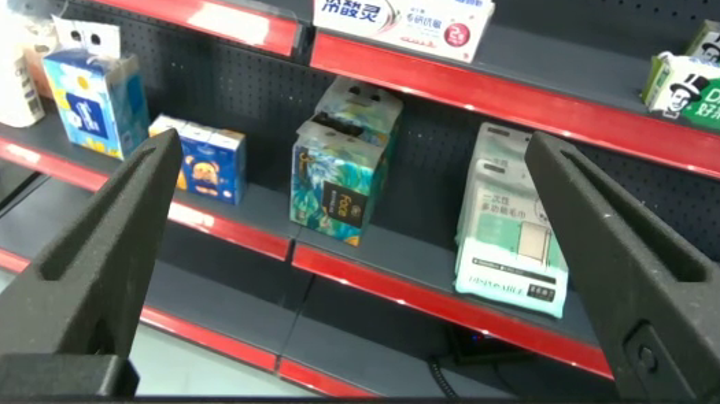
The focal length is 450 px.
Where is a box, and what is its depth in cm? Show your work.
Location: (99, 97)
Opposite edges: (89, 53), (108, 154)
Span in pixels = sqrt((108 - 89)^2 + (154 - 53)^2) = 103 px
Physical span ≈ 18.8 cm
Distance = focal length * physical span / span in pixels = 450 * 18.8 / 103 = 82.1 cm
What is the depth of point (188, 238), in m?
1.166
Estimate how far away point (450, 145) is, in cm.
90.7
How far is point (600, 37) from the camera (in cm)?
59.3
